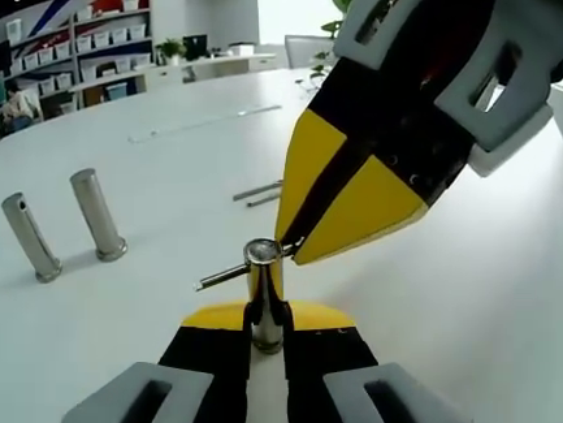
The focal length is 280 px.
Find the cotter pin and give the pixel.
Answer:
(220, 276)

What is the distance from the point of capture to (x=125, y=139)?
1.283ft

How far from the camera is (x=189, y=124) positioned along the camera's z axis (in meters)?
0.441

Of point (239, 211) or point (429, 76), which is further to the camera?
point (239, 211)

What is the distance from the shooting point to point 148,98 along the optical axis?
72.2 cm

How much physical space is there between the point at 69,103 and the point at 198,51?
2.627m

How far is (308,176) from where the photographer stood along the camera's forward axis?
0.293ft

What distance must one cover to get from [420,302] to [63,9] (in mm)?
6077

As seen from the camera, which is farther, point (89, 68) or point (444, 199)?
point (89, 68)

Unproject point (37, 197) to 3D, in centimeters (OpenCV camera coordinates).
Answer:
(-29.6, -0.7, 23.8)

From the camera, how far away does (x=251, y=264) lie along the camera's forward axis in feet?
0.306

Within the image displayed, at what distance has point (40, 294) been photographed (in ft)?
0.431

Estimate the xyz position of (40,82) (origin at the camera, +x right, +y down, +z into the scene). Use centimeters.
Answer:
(-414.9, -210.6, 299.2)

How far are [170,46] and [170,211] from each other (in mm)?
3281

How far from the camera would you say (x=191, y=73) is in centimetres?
383.4

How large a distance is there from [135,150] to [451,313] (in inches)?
15.92

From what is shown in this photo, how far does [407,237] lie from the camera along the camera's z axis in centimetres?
19.1

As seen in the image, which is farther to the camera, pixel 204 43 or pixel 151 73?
pixel 204 43
